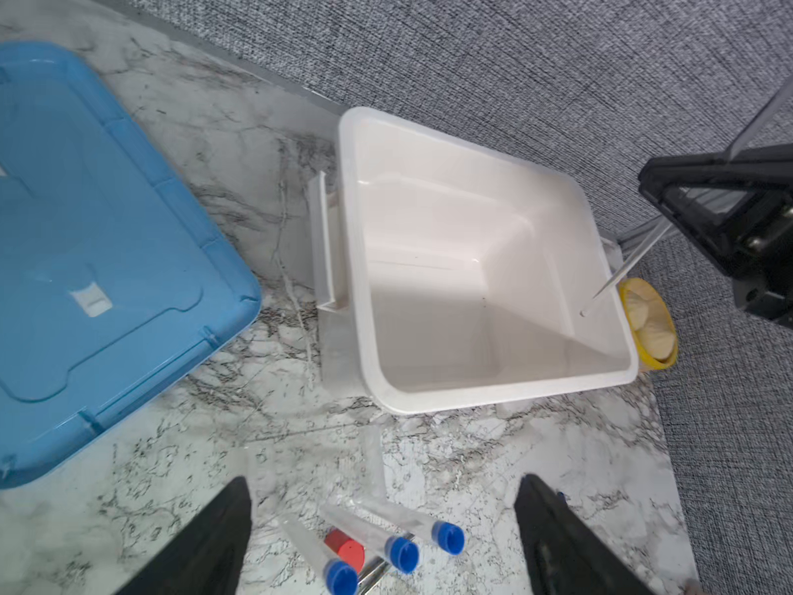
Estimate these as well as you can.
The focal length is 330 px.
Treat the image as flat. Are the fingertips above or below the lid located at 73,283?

In the image, the fingertips are below the lid located at 73,283.

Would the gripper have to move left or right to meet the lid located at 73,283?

Hmm, left.

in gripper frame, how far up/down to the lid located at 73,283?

Go 26 mm down.

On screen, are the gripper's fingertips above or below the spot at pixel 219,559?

In the photo, the gripper's fingertips are above the spot at pixel 219,559.

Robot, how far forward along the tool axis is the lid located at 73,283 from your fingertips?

Approx. 209 mm.

